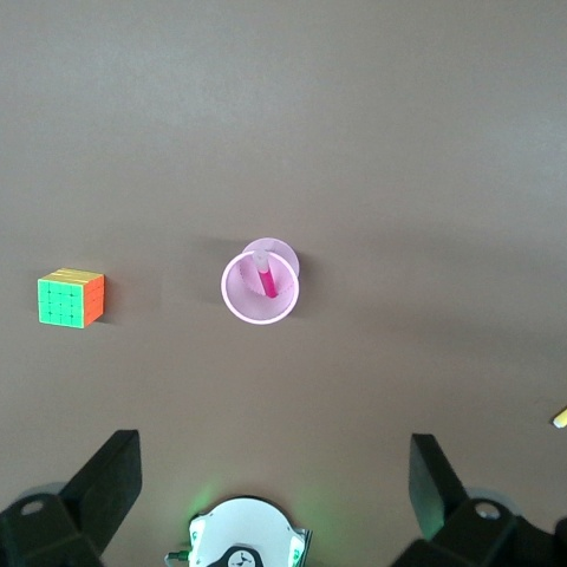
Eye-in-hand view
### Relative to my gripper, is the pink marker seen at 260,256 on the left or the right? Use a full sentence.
The pink marker seen at 260,256 is positioned to the gripper's left.

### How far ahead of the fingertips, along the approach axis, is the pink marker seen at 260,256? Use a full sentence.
Along the gripper's pointing direction, the pink marker seen at 260,256 lies ahead of the fingertips by 14 in.

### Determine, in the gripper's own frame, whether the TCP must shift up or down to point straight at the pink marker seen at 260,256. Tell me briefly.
Move up.

